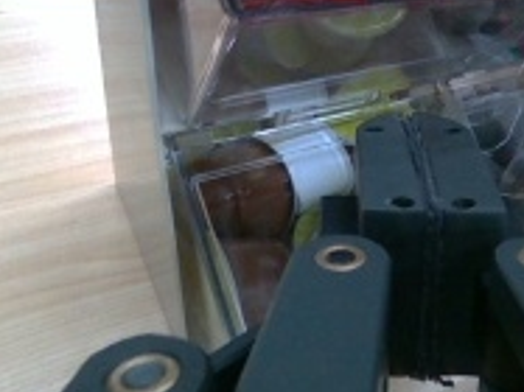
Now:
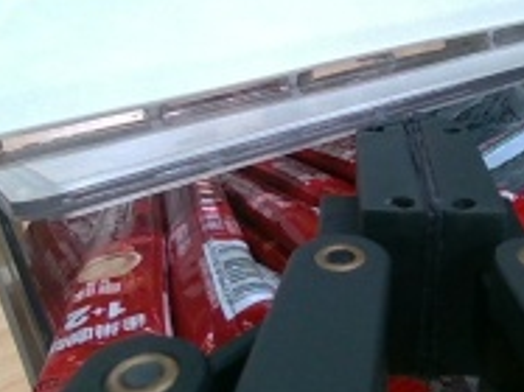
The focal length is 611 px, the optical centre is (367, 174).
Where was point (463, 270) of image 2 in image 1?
on the gripper
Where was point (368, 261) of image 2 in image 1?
on the gripper
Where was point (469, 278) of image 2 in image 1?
on the gripper
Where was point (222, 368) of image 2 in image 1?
on the gripper
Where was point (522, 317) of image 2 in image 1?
on the gripper
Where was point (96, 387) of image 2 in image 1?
on the gripper
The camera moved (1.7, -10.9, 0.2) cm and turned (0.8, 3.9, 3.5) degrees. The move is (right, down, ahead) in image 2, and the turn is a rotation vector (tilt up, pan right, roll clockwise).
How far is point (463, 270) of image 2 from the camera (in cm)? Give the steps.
In image 1: it moves with the camera, so can't triangulate
Estimated depth ≈ 9.0 cm
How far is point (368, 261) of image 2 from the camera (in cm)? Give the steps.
In image 1: it moves with the camera, so can't triangulate
Estimated depth ≈ 7.8 cm
